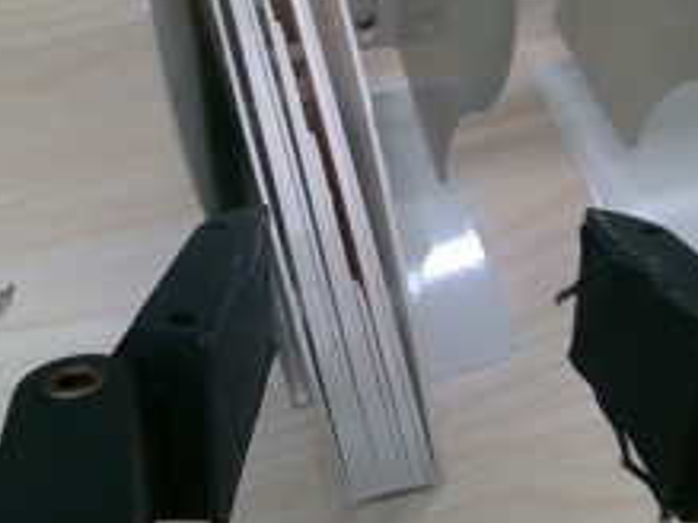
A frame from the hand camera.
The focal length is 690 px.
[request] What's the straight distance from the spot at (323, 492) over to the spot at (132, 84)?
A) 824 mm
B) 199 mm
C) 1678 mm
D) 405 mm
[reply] B
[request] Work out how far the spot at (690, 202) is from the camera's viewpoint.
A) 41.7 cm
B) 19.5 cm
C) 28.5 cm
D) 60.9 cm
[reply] C
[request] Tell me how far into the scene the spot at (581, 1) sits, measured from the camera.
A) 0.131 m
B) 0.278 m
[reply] B
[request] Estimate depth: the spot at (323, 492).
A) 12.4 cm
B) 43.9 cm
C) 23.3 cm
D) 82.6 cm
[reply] C
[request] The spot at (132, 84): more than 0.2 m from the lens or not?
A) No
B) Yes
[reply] B
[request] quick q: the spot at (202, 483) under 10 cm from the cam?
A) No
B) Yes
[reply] B
